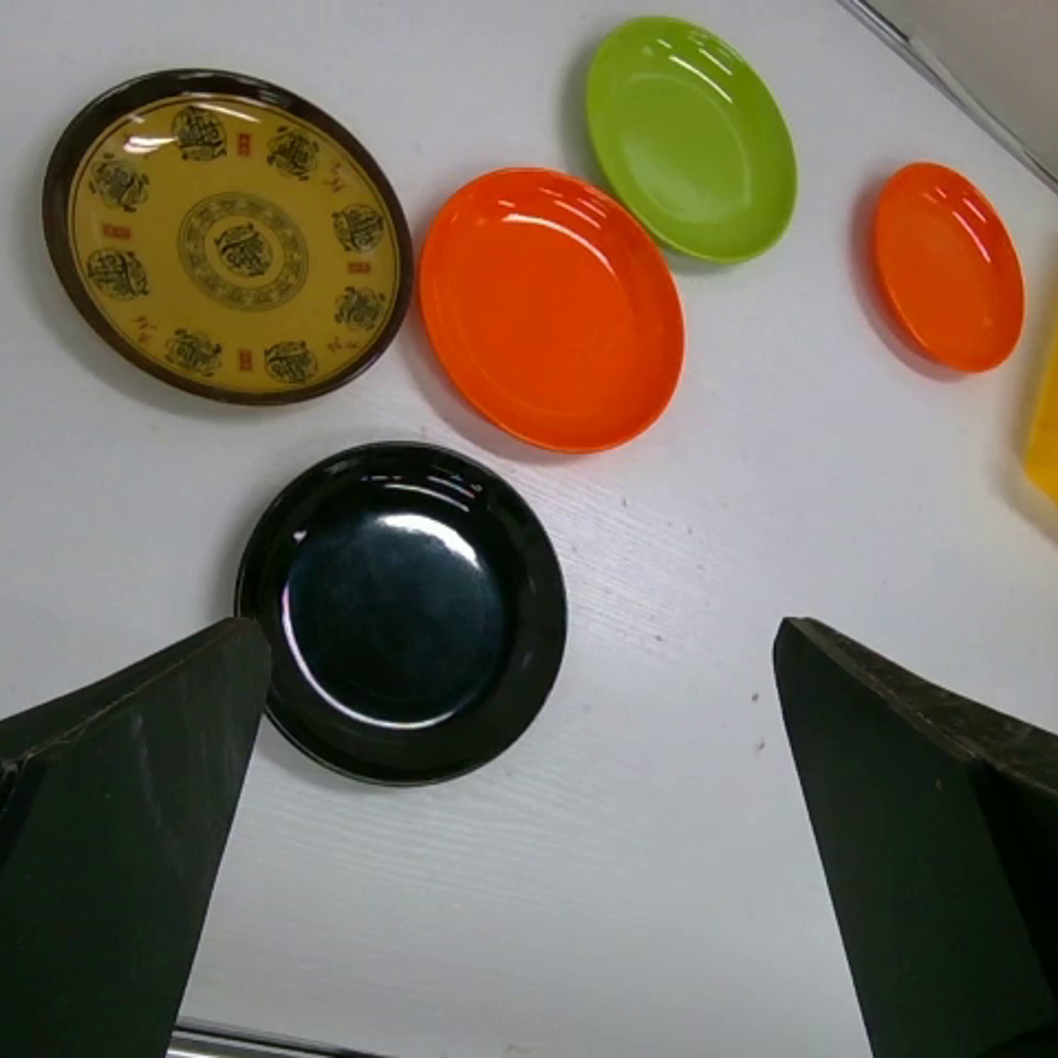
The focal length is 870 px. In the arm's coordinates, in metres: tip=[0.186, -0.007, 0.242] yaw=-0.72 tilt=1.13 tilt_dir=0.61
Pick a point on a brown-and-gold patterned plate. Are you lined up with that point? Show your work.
Brown-and-gold patterned plate: pixel (228, 236)
Where the gripper would land if lowered vertically: (280, 675)
Gap right in the image: about -0.033 m
Gap up in the image: about 0.188 m
Image right, in the arm's axes = (cos(yaw), sin(yaw)) = (cos(-0.72), sin(-0.72)) = (0.752, -0.659)
Image up, in the arm's axes = (-sin(yaw), cos(yaw)) = (0.659, 0.752)
Move = gap right * image right + gap up * image up = -0.033 * (0.752, -0.659) + 0.188 * (0.659, 0.752) = (0.099, 0.163) m
Goal = tip + move = (0.186, -0.007) + (0.099, 0.163) = (0.285, 0.156) m
Length of the move = sqrt(0.099^2 + 0.163^2) = 0.191 m
Lined up (within 0.02 m)? 0.191 >= 0.02, so no
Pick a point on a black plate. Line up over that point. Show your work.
Black plate: pixel (400, 583)
Where the gripper would land if lowered vertically: (280, 675)
Gap right in the image: about 0.050 m
Gap up in the image: about 0.042 m
Image right, in the arm's axes = (cos(yaw), sin(yaw)) = (cos(-0.72), sin(-0.72)) = (0.752, -0.659)
Image up, in the arm's axes = (-sin(yaw), cos(yaw)) = (0.659, 0.752)
Move = gap right * image right + gap up * image up = 0.050 * (0.752, -0.659) + 0.042 * (0.659, 0.752) = (0.065, -0.001) m
Goal = tip + move = (0.186, -0.007) + (0.065, -0.001) = (0.251, -0.008) m
Length of the move = sqrt(0.065^2 + (-0.001)^2) = 0.065 m
Lined up before the move (within 0.02 m)? 0.065 >= 0.02, so no
